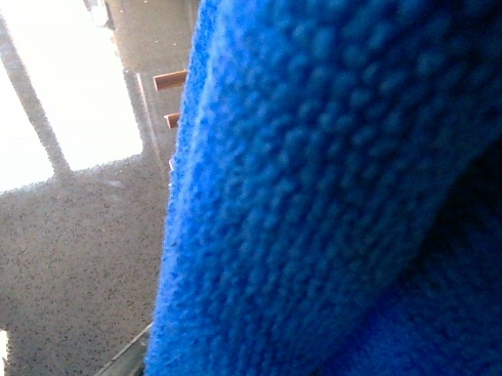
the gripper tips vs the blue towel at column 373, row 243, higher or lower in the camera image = lower
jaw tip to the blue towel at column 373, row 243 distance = 2.0 inches
